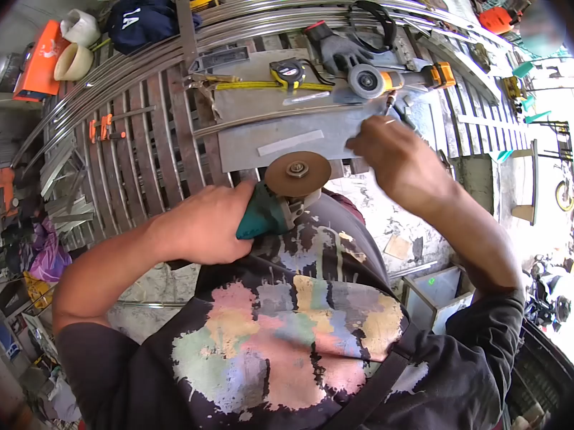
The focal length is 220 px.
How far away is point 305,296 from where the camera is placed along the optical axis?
25.5 centimetres

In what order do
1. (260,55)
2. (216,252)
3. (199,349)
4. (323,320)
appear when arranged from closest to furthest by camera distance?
(199,349), (323,320), (216,252), (260,55)

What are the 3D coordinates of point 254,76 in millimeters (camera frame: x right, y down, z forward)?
(-83, -382, 518)

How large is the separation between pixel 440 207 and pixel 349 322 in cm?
16.2

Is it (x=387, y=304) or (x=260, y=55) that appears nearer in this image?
(x=387, y=304)

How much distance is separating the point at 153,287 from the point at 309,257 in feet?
6.063

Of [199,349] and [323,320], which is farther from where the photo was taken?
[323,320]

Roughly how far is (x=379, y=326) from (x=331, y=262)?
4.34 inches

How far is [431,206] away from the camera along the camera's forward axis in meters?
0.205

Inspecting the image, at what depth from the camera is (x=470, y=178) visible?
1.312 metres

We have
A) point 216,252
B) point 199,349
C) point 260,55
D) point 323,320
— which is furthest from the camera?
point 260,55

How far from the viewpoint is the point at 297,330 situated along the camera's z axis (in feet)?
0.642

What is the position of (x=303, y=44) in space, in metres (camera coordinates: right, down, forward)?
(0.055, -0.496, 0.499)

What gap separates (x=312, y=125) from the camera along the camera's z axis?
564 mm

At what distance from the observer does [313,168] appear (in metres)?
0.289

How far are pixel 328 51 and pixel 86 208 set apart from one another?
963 millimetres

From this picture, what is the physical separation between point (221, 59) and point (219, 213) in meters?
0.512

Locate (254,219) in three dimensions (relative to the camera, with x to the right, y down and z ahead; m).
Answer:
(-0.043, 0.006, 0.292)

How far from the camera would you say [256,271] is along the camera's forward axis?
27.5 centimetres

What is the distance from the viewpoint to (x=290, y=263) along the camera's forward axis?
28.4 cm

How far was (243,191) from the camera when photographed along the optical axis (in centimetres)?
28.9

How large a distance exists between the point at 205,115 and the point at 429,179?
21.90 inches
